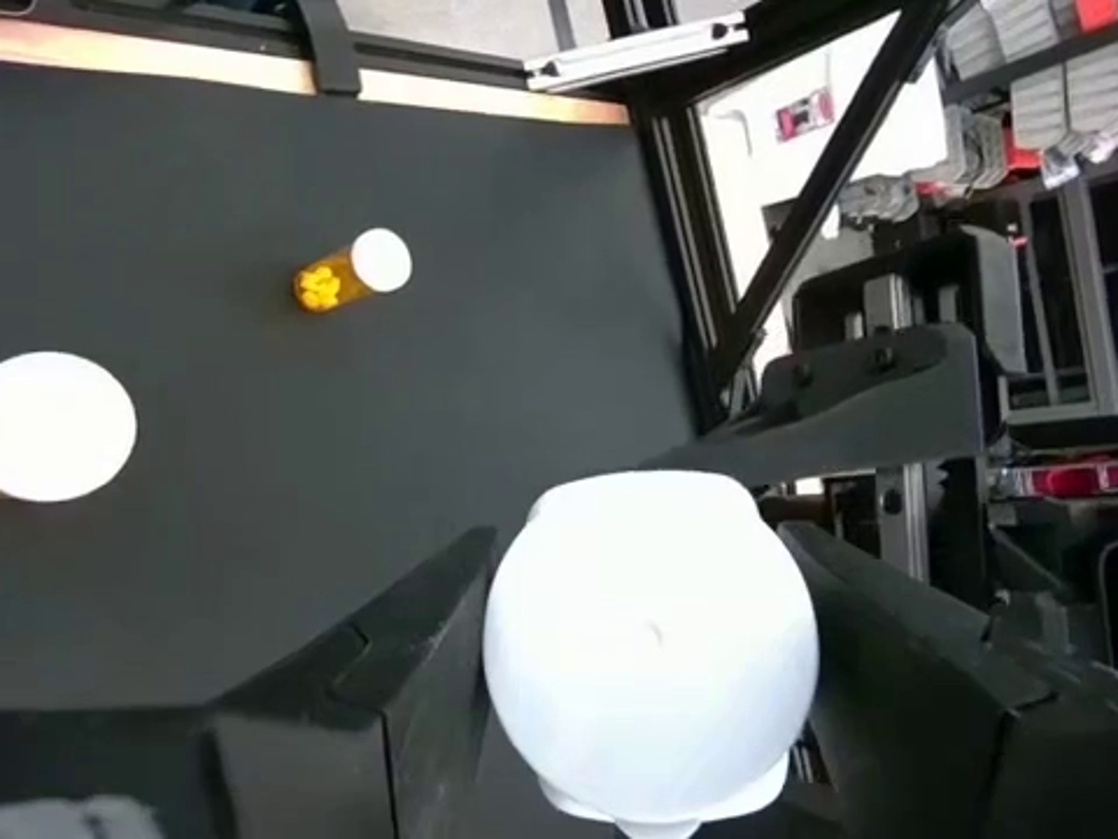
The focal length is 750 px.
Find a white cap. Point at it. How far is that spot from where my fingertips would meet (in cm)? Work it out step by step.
Where the fingertips would meet: at (635, 551), depth ≈ 10.9 cm
White cap: at (43, 406), depth ≈ 22.5 cm
Forward = object depth - fingertip depth = 22.5 - 10.9 = 11.6 cm
Right of the fingertips ≈ -16.8 cm
Down from the fingertips ≈ -2.3 cm
Straight-line distance = sqrt(forward^2 + right^2 + down^2) = sqrt(11.6^2 + (-16.8)^2 + (-2.3)^2) = 20.5 cm
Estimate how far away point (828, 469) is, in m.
0.163
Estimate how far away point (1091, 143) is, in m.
2.144
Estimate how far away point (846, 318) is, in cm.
20.4
